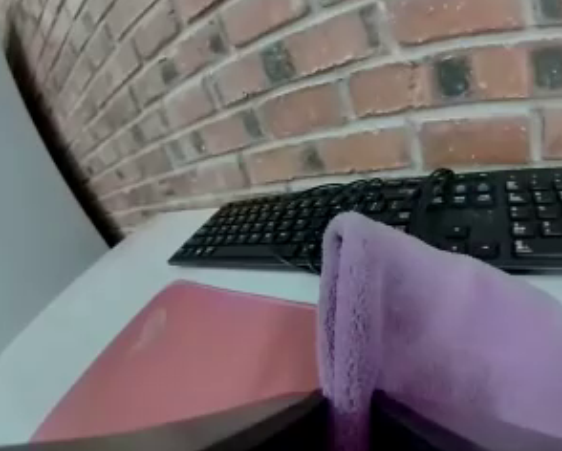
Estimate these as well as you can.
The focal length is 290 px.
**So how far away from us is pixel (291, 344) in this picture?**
Approximately 17.9 centimetres

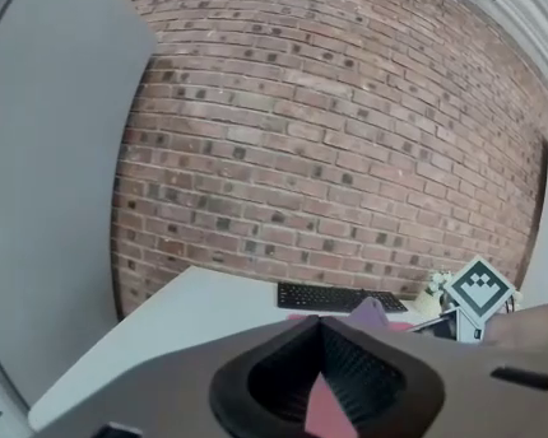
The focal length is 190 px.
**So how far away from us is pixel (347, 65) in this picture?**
Approximately 53.0 centimetres

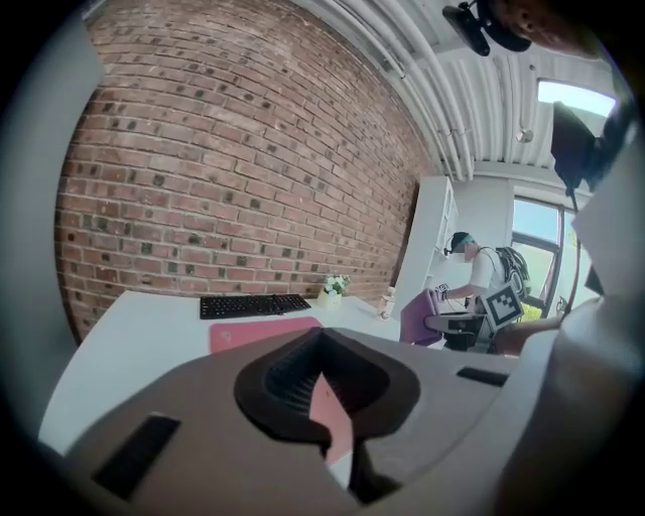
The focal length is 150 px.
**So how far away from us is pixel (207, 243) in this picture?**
Approximately 48.0 centimetres

